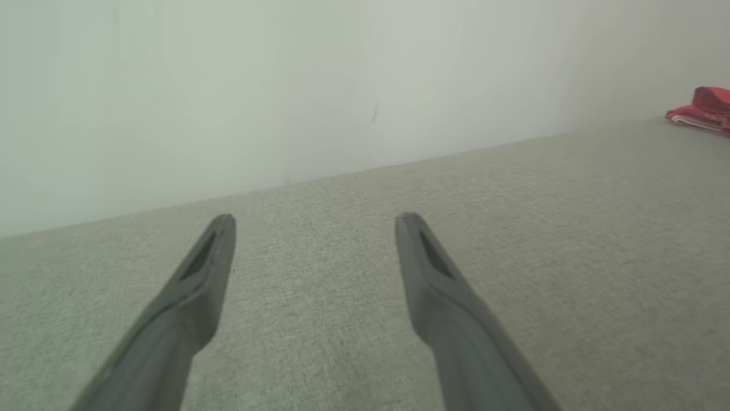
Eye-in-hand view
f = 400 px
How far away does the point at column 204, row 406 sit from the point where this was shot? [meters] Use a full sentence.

The depth of the point at column 204, row 406 is 0.133 m.

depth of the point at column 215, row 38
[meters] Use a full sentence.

Relative to the camera, the point at column 215, row 38 sits at a depth of 0.382 m.

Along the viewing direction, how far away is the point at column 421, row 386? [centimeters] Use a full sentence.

The camera sees the point at column 421, row 386 at a depth of 14.6 cm.

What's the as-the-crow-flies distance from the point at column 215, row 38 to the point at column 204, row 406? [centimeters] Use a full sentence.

A string stretched from the point at column 215, row 38 to the point at column 204, row 406 would measure 35.9 cm.

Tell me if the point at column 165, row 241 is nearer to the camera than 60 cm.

yes

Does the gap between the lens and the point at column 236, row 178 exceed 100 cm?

no

